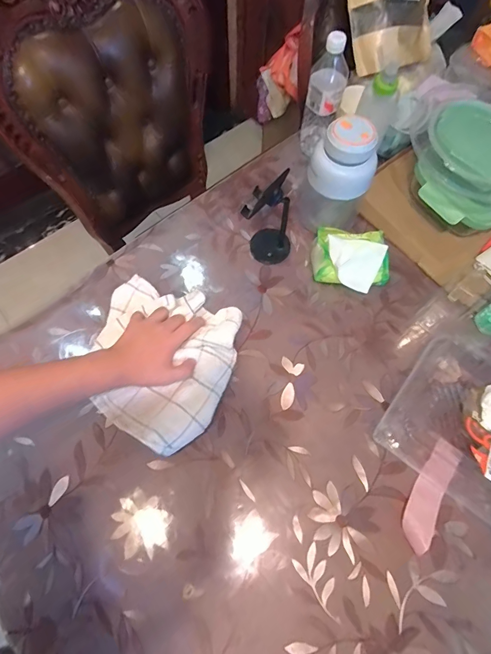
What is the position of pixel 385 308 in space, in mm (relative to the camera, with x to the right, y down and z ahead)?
(258, -35, 663)

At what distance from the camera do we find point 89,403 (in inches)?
22.86

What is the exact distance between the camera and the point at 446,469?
542mm

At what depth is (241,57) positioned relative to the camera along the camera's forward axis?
1.753 m

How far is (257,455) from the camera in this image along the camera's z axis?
556 millimetres

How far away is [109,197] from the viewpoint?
3.121ft

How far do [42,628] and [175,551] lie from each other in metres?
0.184

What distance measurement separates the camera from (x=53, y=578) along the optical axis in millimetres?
486

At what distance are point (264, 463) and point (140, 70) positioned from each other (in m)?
0.864

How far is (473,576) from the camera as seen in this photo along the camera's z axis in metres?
0.488

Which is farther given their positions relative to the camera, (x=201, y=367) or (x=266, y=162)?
(x=266, y=162)

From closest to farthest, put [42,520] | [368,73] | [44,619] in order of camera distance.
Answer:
[44,619], [42,520], [368,73]

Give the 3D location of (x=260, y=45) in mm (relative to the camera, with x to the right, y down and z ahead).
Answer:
(72, -1323, 1691)

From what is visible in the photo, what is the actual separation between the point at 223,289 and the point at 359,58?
58.1 cm

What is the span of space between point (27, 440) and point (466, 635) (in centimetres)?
67.1

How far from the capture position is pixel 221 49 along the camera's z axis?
5.658ft

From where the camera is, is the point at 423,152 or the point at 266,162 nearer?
the point at 423,152

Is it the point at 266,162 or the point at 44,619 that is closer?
the point at 44,619

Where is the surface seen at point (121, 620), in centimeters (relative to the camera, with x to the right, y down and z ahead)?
(-16.1, 38.0, 46.7)

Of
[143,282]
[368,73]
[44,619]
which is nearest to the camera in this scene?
[44,619]

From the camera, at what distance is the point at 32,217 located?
1689 mm

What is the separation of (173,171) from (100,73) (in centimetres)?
29.2

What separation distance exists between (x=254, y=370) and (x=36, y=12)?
2.495 ft
